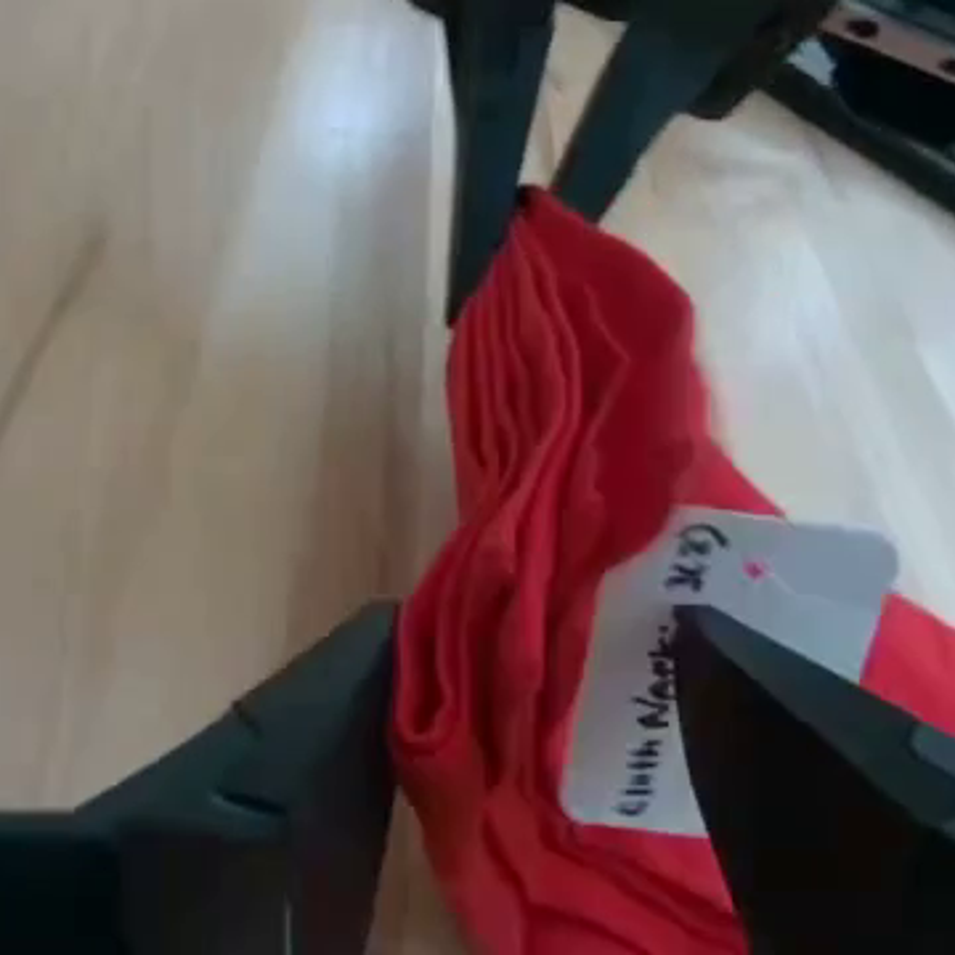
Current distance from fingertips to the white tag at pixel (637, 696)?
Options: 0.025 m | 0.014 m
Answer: 0.014 m
